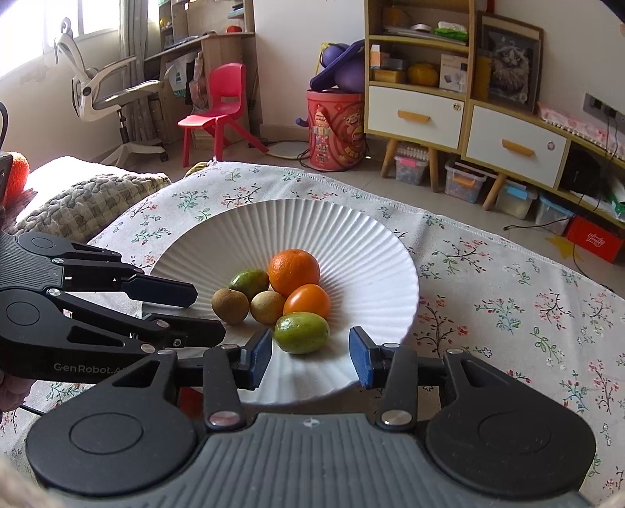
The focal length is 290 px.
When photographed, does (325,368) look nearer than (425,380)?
No

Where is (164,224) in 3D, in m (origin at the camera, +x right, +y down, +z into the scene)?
(-0.186, -0.053, 0.335)

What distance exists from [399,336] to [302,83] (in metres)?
1.521

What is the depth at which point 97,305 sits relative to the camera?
11.5 centimetres

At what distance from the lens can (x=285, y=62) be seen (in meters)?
1.275

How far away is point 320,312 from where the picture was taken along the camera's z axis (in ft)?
0.644

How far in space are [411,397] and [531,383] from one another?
19.4 centimetres

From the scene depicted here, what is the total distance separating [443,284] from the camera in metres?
0.252

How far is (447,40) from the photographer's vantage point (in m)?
0.683

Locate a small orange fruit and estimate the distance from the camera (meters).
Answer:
(307, 300), 0.197 meters

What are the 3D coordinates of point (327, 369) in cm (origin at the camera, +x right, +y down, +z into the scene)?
(1.0, 6.0, 16.0)

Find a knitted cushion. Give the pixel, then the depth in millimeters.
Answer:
(78, 203), 338 millimeters

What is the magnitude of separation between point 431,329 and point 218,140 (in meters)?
1.234

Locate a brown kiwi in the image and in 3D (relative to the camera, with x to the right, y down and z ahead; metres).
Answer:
[229, 306], at (-0.057, 0.028, 0.199)

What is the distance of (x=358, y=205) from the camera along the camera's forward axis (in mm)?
348

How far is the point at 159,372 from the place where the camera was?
0.071 metres

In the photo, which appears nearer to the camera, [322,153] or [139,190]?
[139,190]

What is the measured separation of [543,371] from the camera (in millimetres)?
174

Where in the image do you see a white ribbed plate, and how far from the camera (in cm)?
[363,242], 25.0 cm

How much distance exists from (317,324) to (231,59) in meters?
1.713

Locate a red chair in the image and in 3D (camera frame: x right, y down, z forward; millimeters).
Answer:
(219, 106), at (-475, -835, 1305)

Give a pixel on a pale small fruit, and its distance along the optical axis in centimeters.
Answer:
(268,307), 20.9 centimeters

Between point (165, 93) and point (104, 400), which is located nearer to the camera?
point (104, 400)
